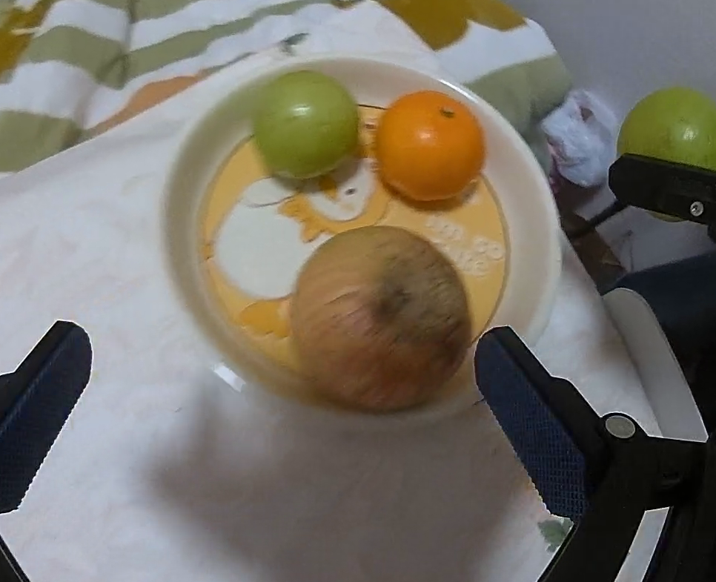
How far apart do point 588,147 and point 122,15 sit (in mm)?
730

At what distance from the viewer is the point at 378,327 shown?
150mm

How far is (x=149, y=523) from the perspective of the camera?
0.173 m

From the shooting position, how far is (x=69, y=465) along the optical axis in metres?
0.173

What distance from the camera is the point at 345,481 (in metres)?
0.196

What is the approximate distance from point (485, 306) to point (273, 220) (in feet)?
0.382

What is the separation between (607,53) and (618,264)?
0.370 meters

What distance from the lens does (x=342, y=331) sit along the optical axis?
0.150 metres

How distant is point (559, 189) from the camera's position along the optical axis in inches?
28.94

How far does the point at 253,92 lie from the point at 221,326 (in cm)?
12.4

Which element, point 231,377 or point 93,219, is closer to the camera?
point 231,377

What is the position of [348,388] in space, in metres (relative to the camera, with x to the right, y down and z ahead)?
(-0.002, 0.034, 0.156)

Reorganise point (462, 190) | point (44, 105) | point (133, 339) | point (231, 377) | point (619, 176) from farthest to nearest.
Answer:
point (44, 105), point (462, 190), point (133, 339), point (231, 377), point (619, 176)

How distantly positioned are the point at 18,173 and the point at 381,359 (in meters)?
0.252

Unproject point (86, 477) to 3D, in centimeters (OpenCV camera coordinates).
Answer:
(-11.9, 9.4, 17.3)

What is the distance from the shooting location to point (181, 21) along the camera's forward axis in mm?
510

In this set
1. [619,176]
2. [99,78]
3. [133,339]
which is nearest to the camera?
[619,176]

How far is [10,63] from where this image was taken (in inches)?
15.66

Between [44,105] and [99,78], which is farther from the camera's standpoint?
[99,78]

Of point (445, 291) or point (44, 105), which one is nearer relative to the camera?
point (445, 291)

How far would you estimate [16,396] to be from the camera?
2.69 inches

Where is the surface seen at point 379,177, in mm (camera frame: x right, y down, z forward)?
(12, -61, 242)

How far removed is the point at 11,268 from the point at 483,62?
0.462 m
